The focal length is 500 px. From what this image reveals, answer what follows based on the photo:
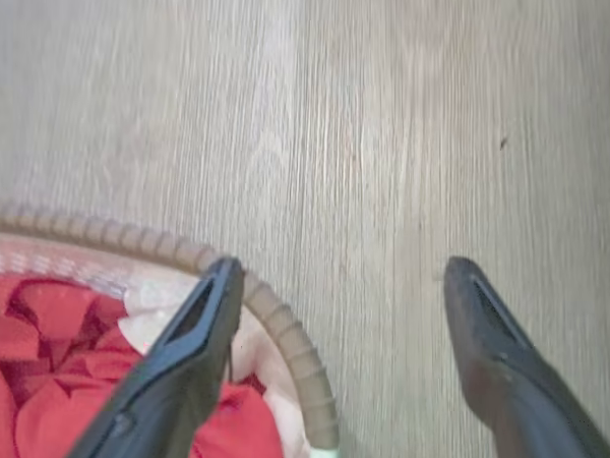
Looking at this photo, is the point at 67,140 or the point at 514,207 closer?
the point at 514,207

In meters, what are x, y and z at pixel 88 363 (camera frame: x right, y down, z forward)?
(-0.109, 0.067, 0.267)

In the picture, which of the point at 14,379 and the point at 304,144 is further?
the point at 304,144

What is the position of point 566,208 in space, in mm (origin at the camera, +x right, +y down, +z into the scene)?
(158, -13, 291)

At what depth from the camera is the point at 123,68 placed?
36.8cm

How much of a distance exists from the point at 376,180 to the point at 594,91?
5.82 inches

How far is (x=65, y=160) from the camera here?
0.36m

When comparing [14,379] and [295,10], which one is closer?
[14,379]

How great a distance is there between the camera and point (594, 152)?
11.46 inches

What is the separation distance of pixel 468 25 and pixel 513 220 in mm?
135

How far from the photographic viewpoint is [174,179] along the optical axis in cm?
34.3

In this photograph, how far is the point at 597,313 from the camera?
0.28 meters

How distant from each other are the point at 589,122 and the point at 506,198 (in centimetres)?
7.0

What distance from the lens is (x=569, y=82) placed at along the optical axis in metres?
0.30

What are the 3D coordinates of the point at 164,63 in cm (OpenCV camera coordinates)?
(-10.2, -12.1, 36.3)

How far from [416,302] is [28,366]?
0.699ft

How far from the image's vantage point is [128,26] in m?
0.37

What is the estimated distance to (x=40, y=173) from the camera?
363mm

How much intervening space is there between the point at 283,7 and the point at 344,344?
23.7 cm

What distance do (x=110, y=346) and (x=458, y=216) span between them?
8.25 inches

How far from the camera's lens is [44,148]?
1.203 ft
